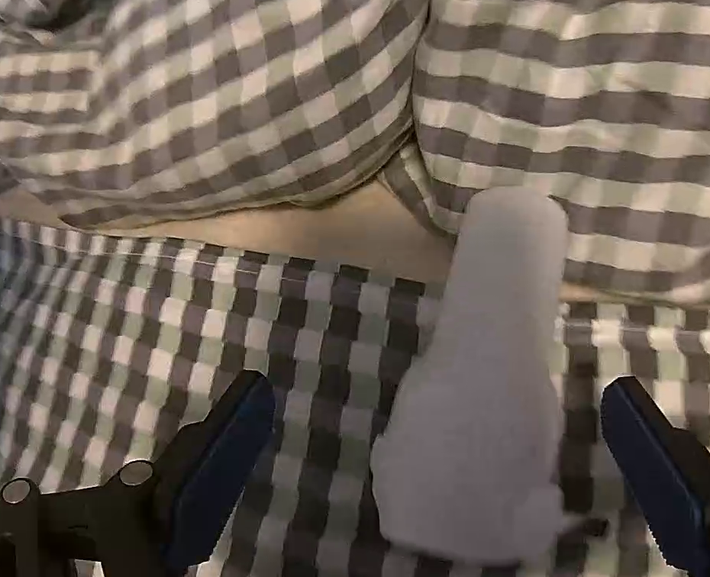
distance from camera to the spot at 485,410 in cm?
10.1cm
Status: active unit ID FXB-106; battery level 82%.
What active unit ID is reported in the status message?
FXB-106
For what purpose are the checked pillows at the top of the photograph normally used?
They are normally used to support the head while a person rests or sleeps.
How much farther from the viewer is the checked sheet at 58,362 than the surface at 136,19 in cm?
2.4cm
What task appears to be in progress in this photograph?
The device appears to be positioned to pick up the pale, soft-looking object with a narrow upper part.
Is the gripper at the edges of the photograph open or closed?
It is open.
